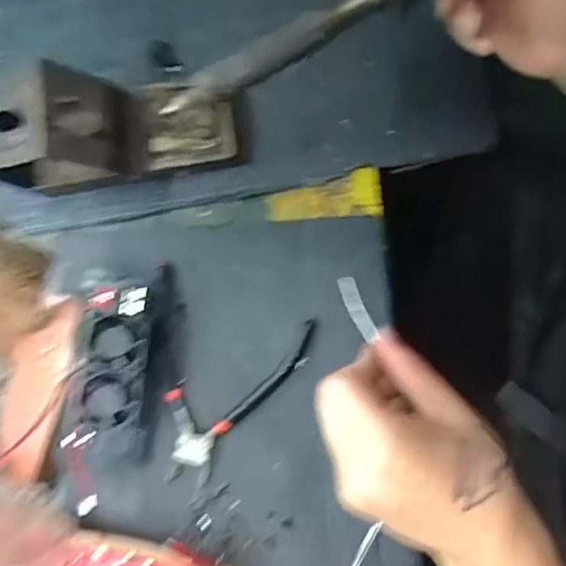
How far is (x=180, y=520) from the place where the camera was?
0.36 meters

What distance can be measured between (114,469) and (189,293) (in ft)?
0.47

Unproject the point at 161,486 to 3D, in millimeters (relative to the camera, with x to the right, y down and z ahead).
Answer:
(-89, 150, 364)

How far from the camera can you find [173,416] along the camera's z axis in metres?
0.37

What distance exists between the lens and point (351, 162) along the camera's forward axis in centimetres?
42.2

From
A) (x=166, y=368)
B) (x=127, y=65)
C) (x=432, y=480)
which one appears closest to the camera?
(x=432, y=480)

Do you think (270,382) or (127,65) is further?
(127,65)

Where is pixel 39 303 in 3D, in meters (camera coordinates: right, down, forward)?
(-0.174, 0.016, 0.375)

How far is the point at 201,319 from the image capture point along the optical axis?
0.40 metres

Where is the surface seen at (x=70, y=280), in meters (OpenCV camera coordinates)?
(-0.165, -0.001, 0.405)

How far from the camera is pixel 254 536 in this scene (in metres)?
0.35

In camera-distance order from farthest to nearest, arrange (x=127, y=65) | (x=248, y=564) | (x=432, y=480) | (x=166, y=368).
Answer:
(x=127, y=65), (x=166, y=368), (x=248, y=564), (x=432, y=480)

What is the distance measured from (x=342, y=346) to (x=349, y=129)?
0.18 metres

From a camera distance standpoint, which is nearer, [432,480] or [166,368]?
[432,480]

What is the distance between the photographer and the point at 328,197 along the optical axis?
0.41 meters

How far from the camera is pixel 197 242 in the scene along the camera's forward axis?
41.1cm

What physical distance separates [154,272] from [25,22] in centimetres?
24.7

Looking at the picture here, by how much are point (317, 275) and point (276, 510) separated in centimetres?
18.1

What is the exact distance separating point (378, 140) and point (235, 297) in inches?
6.95

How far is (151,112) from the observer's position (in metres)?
0.41

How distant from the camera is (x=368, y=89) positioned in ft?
1.35

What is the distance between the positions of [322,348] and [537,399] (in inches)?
7.97
